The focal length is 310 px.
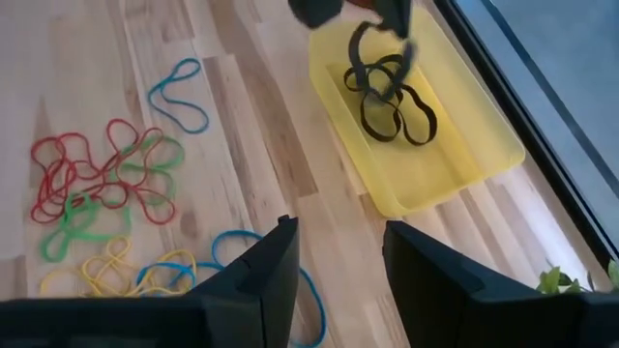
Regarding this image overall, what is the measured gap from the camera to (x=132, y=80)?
15.51 inches

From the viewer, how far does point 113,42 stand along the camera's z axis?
16.15 inches

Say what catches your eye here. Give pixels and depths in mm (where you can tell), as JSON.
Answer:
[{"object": "blue band", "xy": [242, 246]}, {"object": "coloured rubber bands", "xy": [97, 184]}, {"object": "yellow bin", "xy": [464, 135], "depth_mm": 441}]

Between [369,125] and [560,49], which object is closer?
[369,125]

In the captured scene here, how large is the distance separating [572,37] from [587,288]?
2.37 m

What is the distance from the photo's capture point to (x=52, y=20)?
15.99 inches

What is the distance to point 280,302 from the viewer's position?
7.4 centimetres

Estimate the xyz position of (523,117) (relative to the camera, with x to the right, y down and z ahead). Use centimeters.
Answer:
(30.4, -8.5, 45.6)

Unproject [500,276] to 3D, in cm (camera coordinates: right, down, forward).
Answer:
(3.9, 2.1, 6.5)

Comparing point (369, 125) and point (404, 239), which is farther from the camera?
point (369, 125)

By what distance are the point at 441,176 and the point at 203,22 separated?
0.40m

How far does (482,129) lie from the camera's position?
423 mm

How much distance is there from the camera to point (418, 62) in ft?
1.53

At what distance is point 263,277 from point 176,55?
0.43 metres

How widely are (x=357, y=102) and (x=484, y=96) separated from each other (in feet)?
0.53

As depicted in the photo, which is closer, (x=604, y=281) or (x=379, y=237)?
(x=379, y=237)

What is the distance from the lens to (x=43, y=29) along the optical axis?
1.309ft

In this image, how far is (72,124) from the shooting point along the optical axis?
36.1 cm
